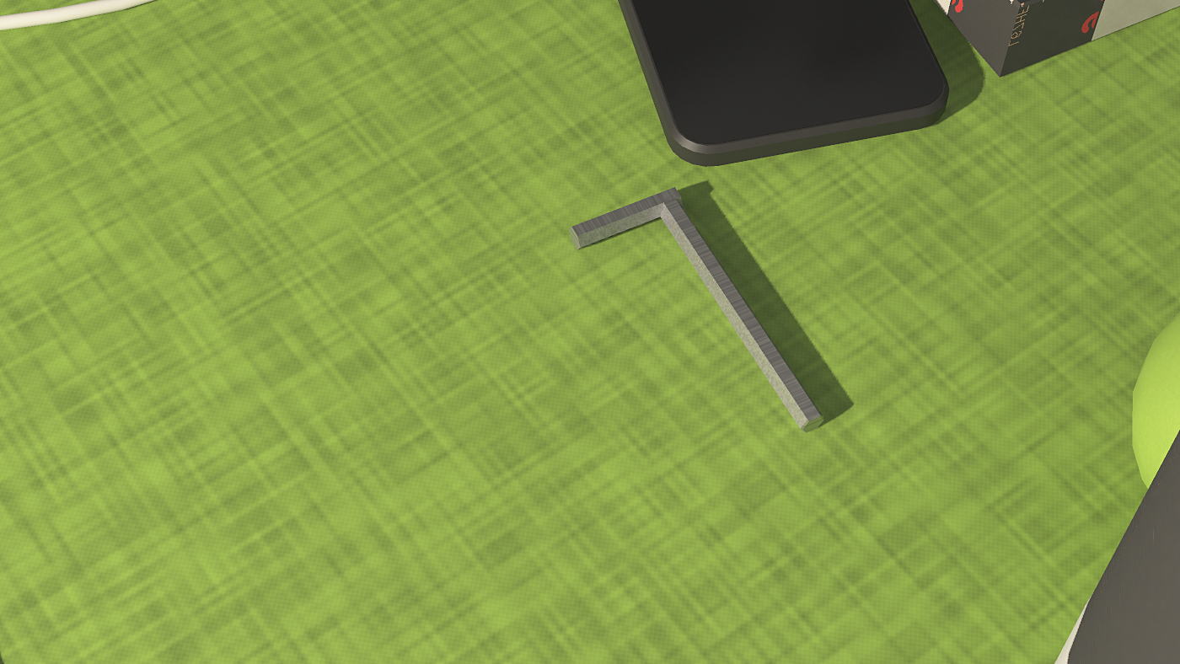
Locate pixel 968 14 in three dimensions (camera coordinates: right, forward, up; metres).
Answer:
(0.102, 0.479, 0.086)

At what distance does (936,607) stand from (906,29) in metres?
0.167

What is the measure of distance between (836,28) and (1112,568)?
11.69 inches

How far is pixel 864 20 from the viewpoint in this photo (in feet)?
1.569

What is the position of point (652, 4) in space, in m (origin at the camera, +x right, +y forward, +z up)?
(0.017, 0.481, 0.089)

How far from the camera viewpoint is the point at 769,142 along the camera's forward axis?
455 mm

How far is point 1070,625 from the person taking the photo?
1.266 feet

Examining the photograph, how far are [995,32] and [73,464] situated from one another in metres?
0.259

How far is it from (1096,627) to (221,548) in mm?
241

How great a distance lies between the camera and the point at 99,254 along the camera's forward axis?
44.2cm

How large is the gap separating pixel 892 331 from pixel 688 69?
0.092 m

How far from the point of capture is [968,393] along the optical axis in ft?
1.378

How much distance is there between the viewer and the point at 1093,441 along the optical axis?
0.412 m

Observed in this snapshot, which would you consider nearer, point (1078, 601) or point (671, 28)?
point (1078, 601)

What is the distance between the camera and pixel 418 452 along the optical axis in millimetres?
410

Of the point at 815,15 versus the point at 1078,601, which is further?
the point at 815,15

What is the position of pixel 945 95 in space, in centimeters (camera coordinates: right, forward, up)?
(9.3, 46.4, 6.2)

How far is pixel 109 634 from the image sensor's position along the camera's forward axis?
0.383 m

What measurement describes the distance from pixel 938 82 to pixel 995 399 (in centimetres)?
9.4

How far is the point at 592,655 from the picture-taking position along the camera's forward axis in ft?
1.250
